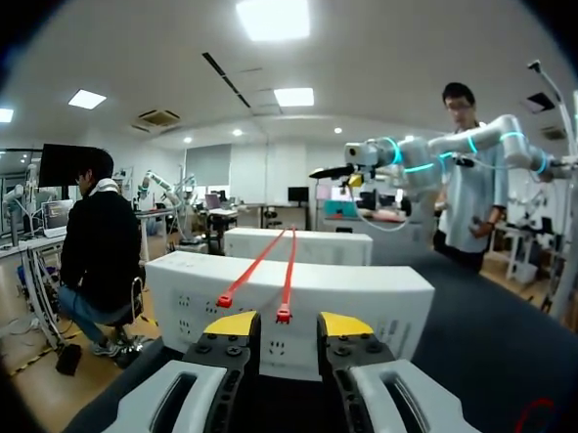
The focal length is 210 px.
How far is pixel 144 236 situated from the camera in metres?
2.36

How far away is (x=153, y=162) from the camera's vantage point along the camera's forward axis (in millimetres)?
4432

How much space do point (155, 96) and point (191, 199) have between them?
1867 millimetres

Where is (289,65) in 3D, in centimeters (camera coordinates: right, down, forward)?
(0.5, -192.3, 213.3)

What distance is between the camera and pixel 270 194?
540.6cm

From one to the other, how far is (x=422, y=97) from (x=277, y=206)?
3.96m

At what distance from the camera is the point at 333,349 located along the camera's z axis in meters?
0.07

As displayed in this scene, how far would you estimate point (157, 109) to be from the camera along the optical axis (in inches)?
112.35

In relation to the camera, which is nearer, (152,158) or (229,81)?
(229,81)

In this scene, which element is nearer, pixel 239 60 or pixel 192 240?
pixel 239 60

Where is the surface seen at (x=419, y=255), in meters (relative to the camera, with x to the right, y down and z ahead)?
(0.463, 0.135, 0.625)

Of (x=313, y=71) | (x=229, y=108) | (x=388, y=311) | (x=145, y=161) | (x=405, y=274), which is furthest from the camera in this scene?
(x=145, y=161)

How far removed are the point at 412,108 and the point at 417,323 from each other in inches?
155.78

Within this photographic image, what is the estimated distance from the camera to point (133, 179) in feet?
12.61

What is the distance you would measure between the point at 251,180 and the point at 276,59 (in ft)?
12.06

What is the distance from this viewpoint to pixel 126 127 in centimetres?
311.6

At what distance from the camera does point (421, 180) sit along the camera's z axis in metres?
0.55

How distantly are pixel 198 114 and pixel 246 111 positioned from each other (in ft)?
3.22

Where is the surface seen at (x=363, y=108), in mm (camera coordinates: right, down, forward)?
(1331, -1980, 3218)

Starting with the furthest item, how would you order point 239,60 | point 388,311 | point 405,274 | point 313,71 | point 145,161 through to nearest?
1. point 145,161
2. point 313,71
3. point 239,60
4. point 405,274
5. point 388,311

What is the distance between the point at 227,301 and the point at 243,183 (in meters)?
5.58

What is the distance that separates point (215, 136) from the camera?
4.60m

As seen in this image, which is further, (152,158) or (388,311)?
(152,158)
